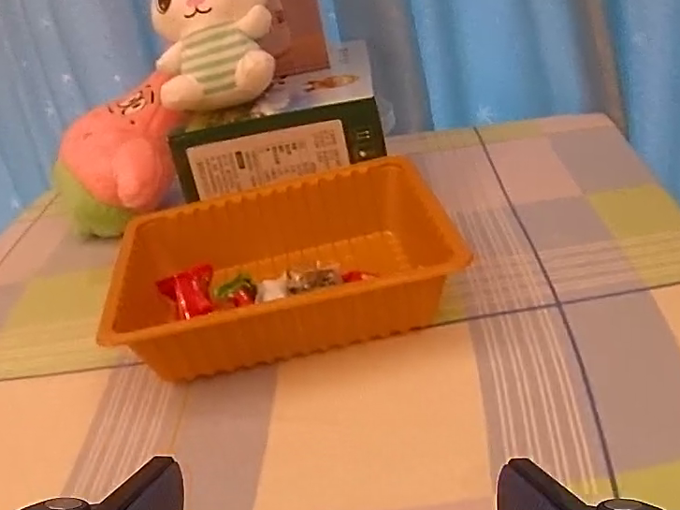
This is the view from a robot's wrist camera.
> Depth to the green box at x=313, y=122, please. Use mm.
646 mm
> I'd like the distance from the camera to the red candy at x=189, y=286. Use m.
0.590 m
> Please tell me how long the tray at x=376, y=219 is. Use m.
0.278 m
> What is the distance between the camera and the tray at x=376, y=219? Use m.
0.667 m
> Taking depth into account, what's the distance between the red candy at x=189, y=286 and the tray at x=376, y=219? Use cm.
19.2 cm
